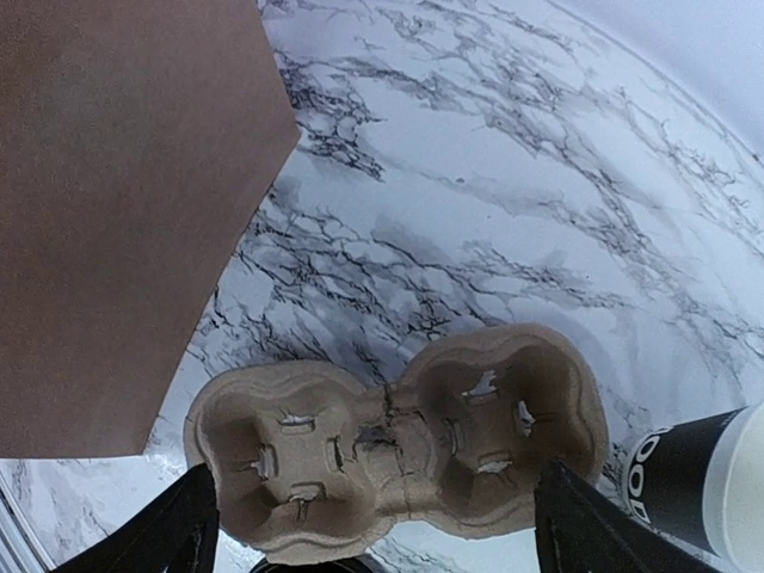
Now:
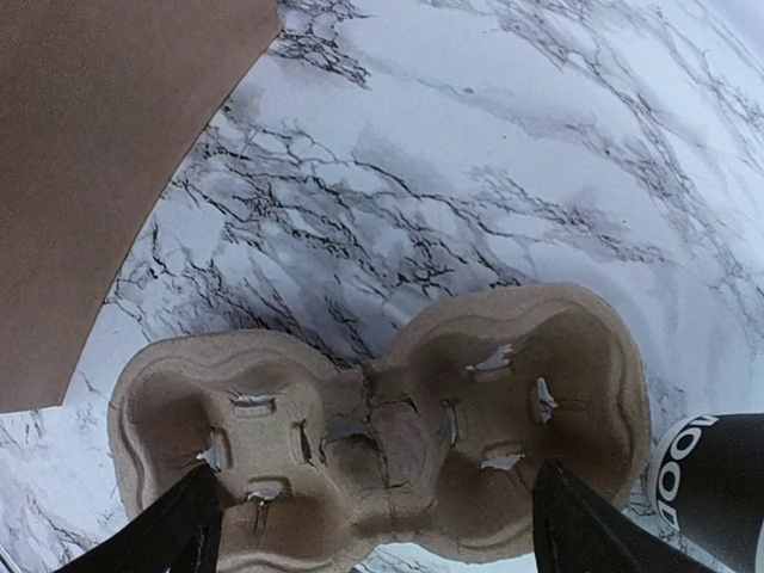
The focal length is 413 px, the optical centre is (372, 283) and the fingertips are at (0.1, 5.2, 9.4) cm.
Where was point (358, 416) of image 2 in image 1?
[381, 423]
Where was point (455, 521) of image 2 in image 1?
[456, 505]
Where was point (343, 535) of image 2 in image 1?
[368, 519]
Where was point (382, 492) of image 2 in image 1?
[399, 481]
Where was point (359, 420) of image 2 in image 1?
[381, 427]
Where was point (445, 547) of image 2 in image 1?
[449, 524]
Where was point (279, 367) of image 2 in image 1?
[322, 389]
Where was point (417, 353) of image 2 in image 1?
[423, 377]
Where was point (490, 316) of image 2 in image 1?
[474, 348]
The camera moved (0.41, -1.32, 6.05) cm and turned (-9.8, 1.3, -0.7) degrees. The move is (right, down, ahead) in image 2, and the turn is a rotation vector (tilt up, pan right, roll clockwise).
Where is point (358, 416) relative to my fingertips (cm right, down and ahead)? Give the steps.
Match in image 1: (381, 423)
Lens distortion: small
Corrected for the turn = (381, 423) rotated by (9.8, -1.3, 0.7) degrees = (370, 348)
Disparity in y = 348 - 416 = -68 px
Pixels from centre = 348 - 283 = 65 px
Depth = (focal length * move down - pixels from centre * move ahead) / disparity = (413 * (-1.32) - 65 * 6.05) / (-68) = (-545.16 - 393.25) / (-68) = -938.41 / (-68) = 13.8 cm
Right of the camera: about -0.5 cm
Down from the camera: about 4.6 cm
Offset = (right, down, depth) - fingertips = (-0.5, 4.6, 13.8) - (0.1, 5.2, 9.4) = (-0.6, -0.6, 4.4) cm
Is that point where the fingertips would close? no
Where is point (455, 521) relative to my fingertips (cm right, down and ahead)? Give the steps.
Match in image 1: (456, 505)
Lens distortion: noticeable, but triangulation still works here
Corrected for the turn = (456, 505) rotated by (9.8, -1.3, 0.7) degrees = (439, 421)
Disparity in y = 421 - 521 = -100 px
Pixels from centre = 421 - 283 = 138 px
Depth = (focal length * move down - pixels from centre * move ahead) / disparity = (413 * (-1.32) - 138 * 6.05) / (-100) = (-545.16 - 834.9) / (-100) = -1380.06 / (-100) = 13.8 cm
Right of the camera: about 3.2 cm
Down from the camera: about 9.1 cm
Offset = (right, down, depth) - fingertips = (3.2, 9.1, 13.8) - (0.1, 5.2, 9.4) = (3.1, 3.9, 4.4) cm
Is that point where the fingertips would close? no
